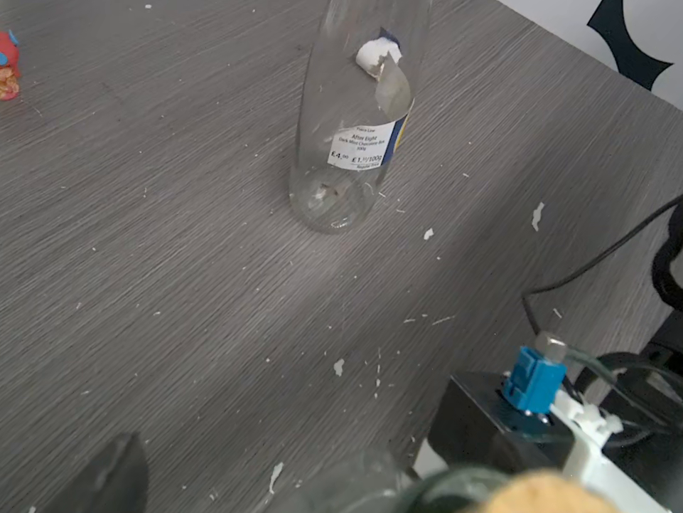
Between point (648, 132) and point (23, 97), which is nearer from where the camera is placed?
point (23, 97)

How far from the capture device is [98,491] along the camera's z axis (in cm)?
8.0

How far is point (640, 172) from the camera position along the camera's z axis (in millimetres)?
511

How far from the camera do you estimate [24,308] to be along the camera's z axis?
1.036ft

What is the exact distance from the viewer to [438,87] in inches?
20.52

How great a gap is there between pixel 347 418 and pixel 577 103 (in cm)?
43.6

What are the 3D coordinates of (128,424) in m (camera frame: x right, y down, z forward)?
(-0.132, 0.094, 0.298)

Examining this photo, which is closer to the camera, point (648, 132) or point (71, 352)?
point (71, 352)

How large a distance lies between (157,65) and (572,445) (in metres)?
0.46

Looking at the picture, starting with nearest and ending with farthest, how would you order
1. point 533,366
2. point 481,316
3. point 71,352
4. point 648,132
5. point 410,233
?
1. point 533,366
2. point 71,352
3. point 481,316
4. point 410,233
5. point 648,132

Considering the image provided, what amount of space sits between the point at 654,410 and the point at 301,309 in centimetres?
21.7

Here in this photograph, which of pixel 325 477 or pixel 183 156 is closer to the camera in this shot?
pixel 325 477

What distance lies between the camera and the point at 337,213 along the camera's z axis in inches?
14.69

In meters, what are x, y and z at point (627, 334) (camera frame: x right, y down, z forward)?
(0.225, 0.054, 0.408)

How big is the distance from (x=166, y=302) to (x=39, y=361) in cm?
8.5

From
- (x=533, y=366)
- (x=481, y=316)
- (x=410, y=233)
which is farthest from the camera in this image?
(x=410, y=233)

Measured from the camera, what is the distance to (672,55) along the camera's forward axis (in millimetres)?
615

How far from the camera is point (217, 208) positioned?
0.39 meters

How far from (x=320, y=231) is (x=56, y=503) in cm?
32.3

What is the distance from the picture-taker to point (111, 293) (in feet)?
1.09

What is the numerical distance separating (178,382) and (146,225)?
0.392 ft

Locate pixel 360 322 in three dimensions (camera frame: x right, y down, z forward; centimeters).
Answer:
(1.3, 4.3, 36.4)

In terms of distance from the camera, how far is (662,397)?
0.20 metres
